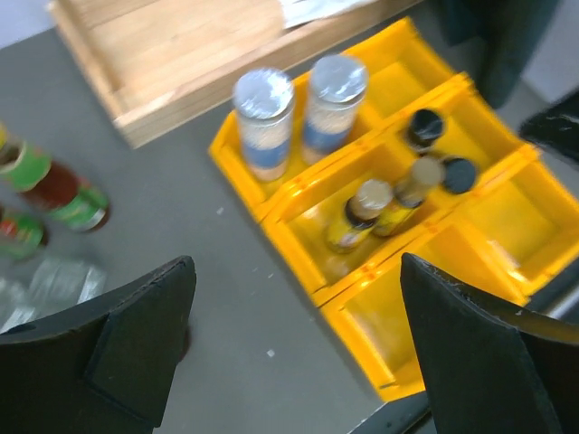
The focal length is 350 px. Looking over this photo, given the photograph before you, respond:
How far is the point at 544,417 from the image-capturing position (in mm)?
64

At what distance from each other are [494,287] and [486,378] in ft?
1.17

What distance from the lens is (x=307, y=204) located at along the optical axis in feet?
1.44

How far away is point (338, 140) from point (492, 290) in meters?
0.24

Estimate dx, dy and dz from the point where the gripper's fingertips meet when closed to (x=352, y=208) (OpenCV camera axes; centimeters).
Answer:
(5.4, -2.8, 18.7)

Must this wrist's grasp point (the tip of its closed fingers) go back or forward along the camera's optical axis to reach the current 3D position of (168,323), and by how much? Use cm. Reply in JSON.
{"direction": "back", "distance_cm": 3.0}

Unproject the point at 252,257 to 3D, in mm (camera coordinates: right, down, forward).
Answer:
(-52, 49, 442)

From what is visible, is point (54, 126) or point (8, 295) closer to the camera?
point (8, 295)

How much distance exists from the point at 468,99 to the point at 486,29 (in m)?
0.15

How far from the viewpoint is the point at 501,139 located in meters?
0.47

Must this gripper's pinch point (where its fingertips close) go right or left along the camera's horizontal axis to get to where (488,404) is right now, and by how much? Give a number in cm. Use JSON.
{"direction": "right", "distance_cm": 4.3}

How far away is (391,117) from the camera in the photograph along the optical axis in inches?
16.84

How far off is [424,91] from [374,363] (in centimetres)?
39.8

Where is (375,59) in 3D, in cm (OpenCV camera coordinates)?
(11.7, -22.8, 50.5)

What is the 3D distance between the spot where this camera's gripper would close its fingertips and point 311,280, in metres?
0.25

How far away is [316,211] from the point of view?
46.3cm

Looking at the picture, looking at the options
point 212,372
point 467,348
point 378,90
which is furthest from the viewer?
point 378,90

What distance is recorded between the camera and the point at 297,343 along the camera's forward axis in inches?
16.23

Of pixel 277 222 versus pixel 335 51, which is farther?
pixel 335 51

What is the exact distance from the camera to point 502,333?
73 millimetres

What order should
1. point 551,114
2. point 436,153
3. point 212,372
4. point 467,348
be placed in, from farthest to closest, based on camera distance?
point 436,153
point 212,372
point 551,114
point 467,348

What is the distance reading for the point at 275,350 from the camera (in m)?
0.41

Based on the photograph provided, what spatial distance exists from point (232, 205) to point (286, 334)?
176mm

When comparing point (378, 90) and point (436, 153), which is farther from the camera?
point (378, 90)

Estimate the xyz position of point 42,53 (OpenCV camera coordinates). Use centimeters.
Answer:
(-37.6, -24.4, 52.1)

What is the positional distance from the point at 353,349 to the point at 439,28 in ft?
1.74

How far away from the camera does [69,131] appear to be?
0.48 meters
